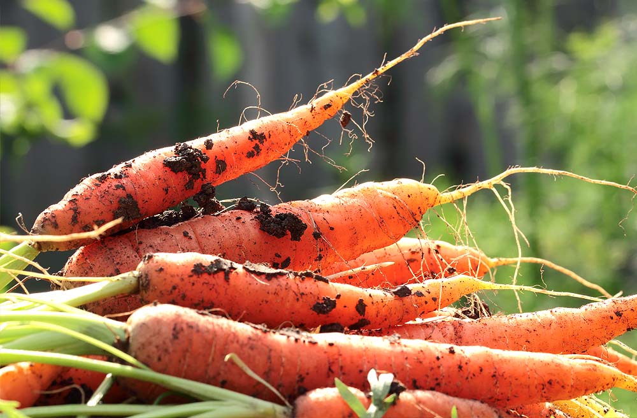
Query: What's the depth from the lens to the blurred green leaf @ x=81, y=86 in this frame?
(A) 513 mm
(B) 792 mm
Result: A
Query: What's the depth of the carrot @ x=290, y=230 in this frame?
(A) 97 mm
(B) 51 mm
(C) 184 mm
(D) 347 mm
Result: D
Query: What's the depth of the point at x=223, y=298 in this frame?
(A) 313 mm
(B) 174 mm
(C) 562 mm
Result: A
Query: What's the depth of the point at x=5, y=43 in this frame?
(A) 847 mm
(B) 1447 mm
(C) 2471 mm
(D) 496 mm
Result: D
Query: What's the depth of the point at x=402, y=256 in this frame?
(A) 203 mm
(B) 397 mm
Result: B
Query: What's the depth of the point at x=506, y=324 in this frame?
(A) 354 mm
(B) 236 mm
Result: A
